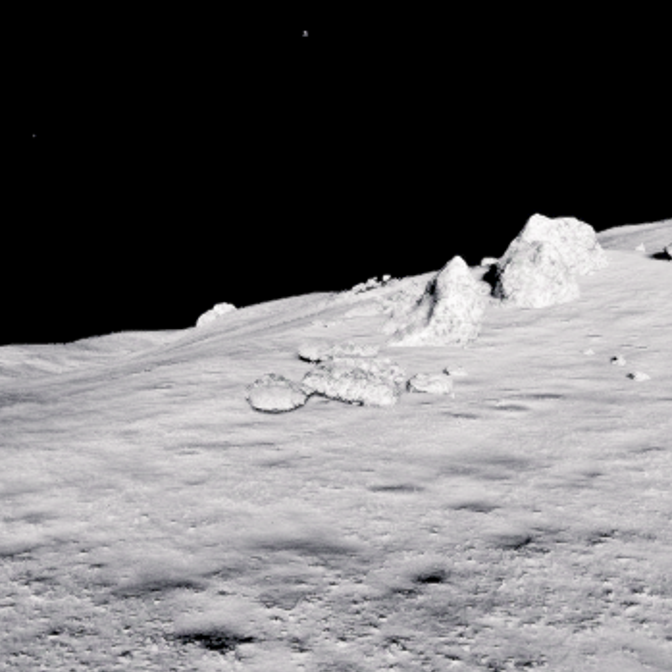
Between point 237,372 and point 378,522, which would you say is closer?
point 378,522

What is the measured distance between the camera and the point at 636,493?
9088mm

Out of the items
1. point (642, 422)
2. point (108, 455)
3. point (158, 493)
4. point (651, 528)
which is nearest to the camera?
point (651, 528)

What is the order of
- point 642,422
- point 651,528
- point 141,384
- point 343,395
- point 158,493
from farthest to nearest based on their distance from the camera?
point 141,384
point 343,395
point 642,422
point 158,493
point 651,528

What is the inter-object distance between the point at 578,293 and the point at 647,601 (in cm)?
1605

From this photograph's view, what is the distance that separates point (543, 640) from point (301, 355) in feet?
38.2

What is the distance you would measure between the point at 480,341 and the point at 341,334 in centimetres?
448

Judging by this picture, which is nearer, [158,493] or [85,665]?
[85,665]

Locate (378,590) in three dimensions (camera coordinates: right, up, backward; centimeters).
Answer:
(37, -244, -657)

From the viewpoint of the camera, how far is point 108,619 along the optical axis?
595 centimetres

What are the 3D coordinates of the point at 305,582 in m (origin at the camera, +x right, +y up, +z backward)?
(-0.35, -2.44, -6.69)

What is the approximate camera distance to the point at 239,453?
36.1 ft

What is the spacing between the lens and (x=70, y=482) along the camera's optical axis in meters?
9.78

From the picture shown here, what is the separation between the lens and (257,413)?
43.3ft

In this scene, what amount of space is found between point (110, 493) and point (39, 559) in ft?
6.57

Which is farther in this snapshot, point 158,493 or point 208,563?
point 158,493

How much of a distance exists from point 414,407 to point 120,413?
6.58 meters

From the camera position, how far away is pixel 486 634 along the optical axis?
5.85 meters

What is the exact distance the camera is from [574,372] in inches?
609

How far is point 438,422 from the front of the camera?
40.3 feet

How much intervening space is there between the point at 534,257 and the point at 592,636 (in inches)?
645

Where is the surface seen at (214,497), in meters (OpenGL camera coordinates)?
(-1.76, -2.24, -9.05)

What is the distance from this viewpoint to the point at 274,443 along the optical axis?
37.7 ft
